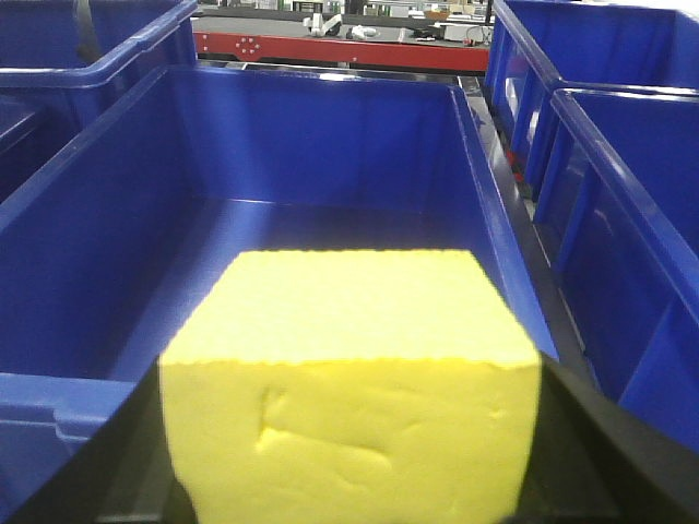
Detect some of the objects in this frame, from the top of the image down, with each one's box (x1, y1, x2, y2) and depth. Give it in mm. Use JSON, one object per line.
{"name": "blue plastic bin", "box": [486, 0, 699, 198], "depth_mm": 773}
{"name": "blue plastic bin", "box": [0, 0, 196, 200], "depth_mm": 856}
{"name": "blue plastic bin", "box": [0, 68, 556, 391], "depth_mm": 494}
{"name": "blue plastic bin", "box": [534, 91, 699, 452], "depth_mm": 468}
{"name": "blue plastic bin", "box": [0, 373, 133, 521], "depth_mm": 256}

